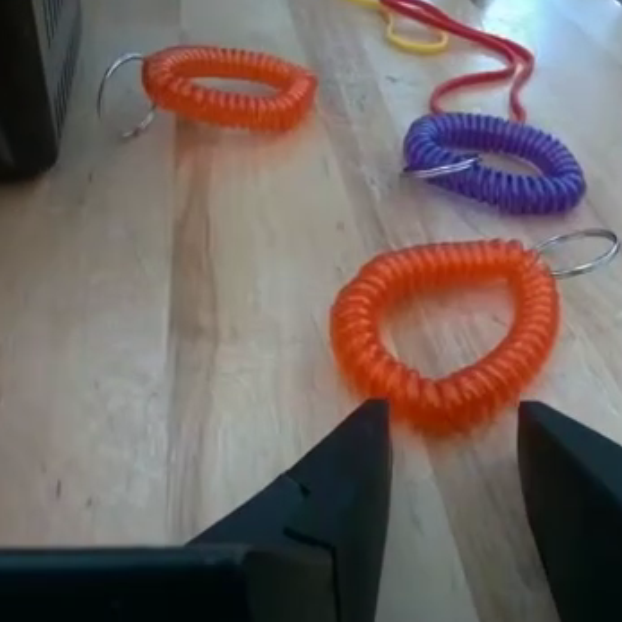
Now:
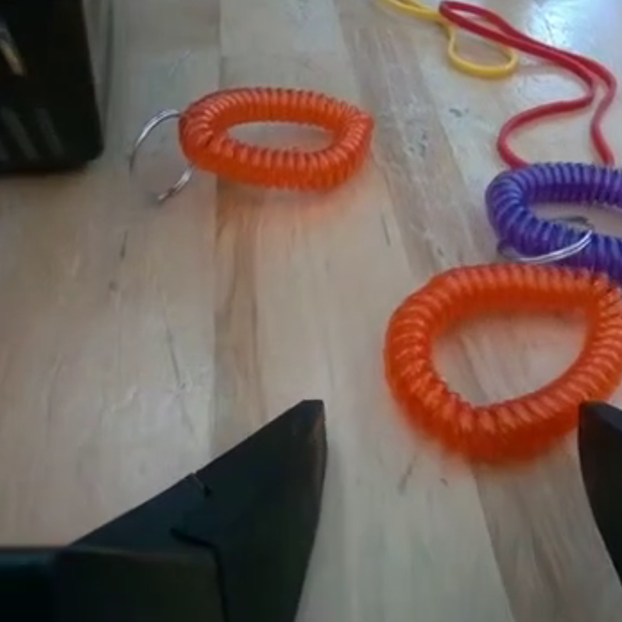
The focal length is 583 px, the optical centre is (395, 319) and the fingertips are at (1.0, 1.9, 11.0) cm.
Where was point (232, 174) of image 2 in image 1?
[189, 112]
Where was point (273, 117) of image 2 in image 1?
[227, 73]
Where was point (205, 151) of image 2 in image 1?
[165, 91]
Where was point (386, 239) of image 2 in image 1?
[326, 173]
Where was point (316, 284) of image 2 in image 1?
[263, 203]
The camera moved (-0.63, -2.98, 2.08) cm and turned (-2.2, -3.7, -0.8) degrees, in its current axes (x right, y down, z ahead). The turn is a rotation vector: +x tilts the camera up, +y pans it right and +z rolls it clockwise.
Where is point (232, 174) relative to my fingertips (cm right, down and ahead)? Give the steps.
Same point in image 1: (189, 112)
Lens distortion: small
Without the rotation = (189, 112) rotated by (2.2, 3.7, 0.8) degrees = (231, 88)
Shift in y = 88 − 174 = -86 px
Pixels from centre = 88 − 319 = -231 px
Depth = (focal length × move down − pixels from centre × move ahead) ÷ shift = (583 × (-2.98) − (-231) × 2.08) ÷ (-86) = (-1737.34 − (-480.48)) ÷ (-86) = -1256.86 ÷ (-86) = 14.6 cm
Right of the camera = (x − centre x) × depth ÷ focal length = (232 − 395) × 14.6 ÷ 583 = -4.1 cm
Down from the camera = (y − centre y) × depth ÷ focal length = (174 − 319) × 14.6 ÷ 583 = -3.6 cm
Offset = (right, down, depth) − fingertips = (-4.1, -3.6, 14.6) − (1.0, 1.9, 11.0) = (-5.1, -5.5, 3.6) cm
Would closing now pinch that exact spot? no
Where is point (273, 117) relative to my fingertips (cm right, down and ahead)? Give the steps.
Same point in image 1: (227, 73)
Lens distortion: small
Without the rotation = (227, 73) rotated by (2.2, 3.7, 0.8) degrees = (268, 48)
Shift in y = 48 − 117 = -69 px
Pixels from centre = 48 − 319 = -271 px
Depth = (focal length × move down − pixels from centre × move ahead) ÷ shift = (583 × (-2.98) − (-271) × 2.08) ÷ (-69) = (-1737.34 − (-563.68)) ÷ (-69) = -1173.66 ÷ (-69) = 17.0 cm
Right of the camera = (x − centre x) × depth ÷ focal length = (273 − 395) × 17.0 ÷ 583 = -3.6 cm
Down from the camera = (y − centre y) × depth ÷ focal length = (117 − 319) × 17.0 ÷ 583 = -5.9 cm
Offset = (right, down, depth) − fingertips = (-3.6, -5.9, 17.0) − (1.0, 1.9, 11.0) = (-4.6, -7.8, 6.0) cm
Would closing now pinch that exact spot? no
